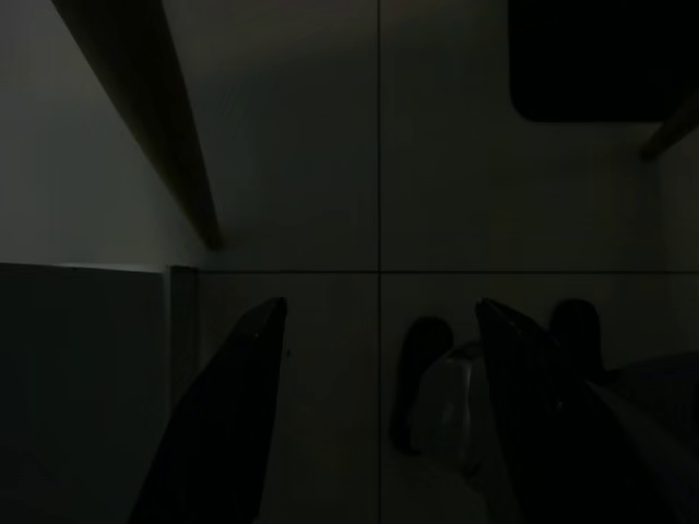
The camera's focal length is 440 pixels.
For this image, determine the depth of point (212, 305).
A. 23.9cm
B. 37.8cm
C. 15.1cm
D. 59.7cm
D.
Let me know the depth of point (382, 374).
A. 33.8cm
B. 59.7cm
B.
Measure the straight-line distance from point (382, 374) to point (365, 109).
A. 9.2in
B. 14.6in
B.
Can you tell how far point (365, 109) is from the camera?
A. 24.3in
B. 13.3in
A.
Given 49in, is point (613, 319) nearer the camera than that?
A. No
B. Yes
B.
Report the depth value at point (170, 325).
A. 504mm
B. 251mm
A.
